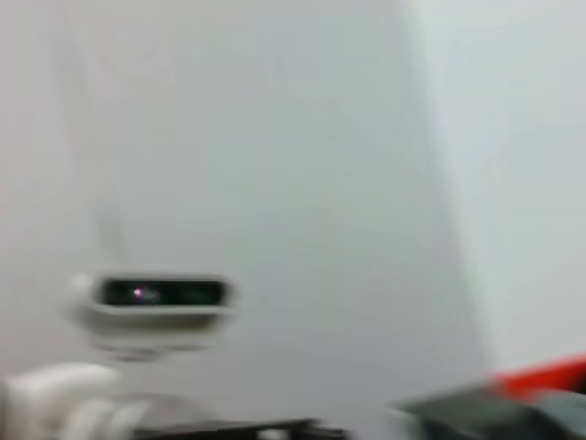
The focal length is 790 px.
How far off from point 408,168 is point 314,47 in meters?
0.174

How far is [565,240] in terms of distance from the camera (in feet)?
2.608

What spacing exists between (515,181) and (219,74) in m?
0.340

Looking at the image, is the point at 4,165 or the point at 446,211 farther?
the point at 446,211

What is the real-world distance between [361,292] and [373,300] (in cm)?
1.7

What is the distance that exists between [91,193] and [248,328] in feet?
0.669

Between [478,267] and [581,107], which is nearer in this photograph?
[581,107]

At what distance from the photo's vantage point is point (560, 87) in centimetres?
77.4

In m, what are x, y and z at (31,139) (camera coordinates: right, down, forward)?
(-0.245, -0.075, 0.773)

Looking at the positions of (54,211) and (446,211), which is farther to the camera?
(446,211)

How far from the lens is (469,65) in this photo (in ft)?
2.939

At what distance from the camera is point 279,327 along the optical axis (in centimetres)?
82.6

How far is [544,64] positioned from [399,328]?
1.057 ft

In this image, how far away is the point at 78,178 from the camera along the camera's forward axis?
781 mm

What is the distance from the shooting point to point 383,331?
2.846ft

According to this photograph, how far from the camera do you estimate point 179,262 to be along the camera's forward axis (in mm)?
801

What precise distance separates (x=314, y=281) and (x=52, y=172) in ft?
0.930

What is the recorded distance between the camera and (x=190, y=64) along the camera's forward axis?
84.3cm

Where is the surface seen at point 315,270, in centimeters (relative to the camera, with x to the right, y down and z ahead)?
(2.5, 5.4, 85.1)

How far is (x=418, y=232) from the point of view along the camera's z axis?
90.4cm

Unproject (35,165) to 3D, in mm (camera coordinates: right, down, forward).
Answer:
(-241, -50, 769)
